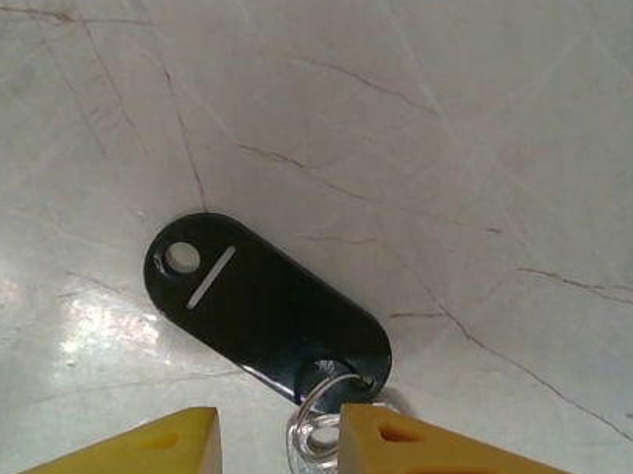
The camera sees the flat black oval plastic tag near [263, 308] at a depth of 0.109 m.
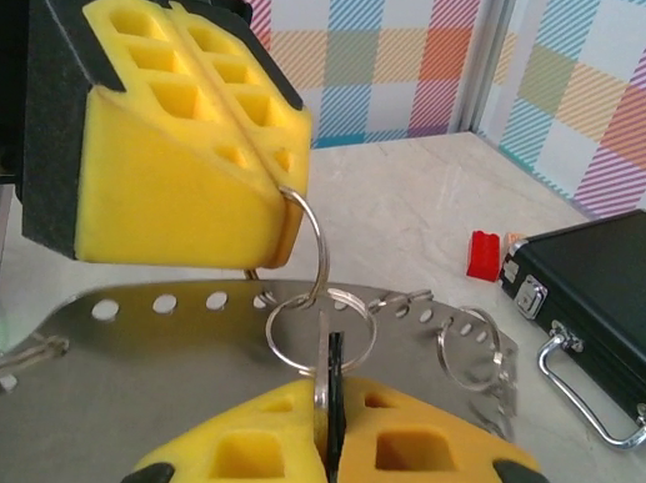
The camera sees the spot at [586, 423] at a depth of 0.411 m.
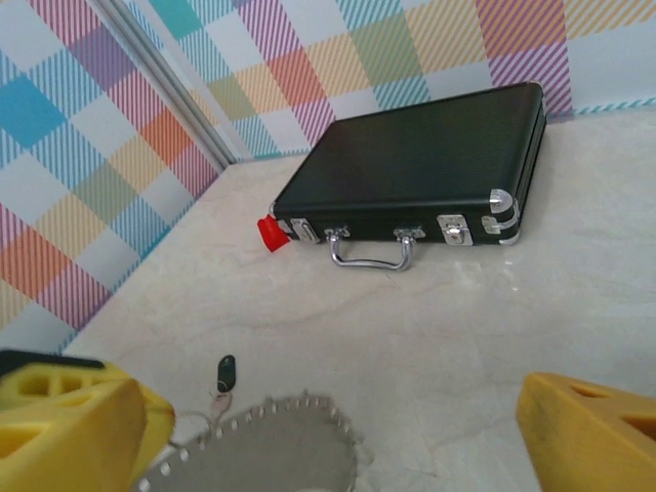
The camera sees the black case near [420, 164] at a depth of 0.434 m.
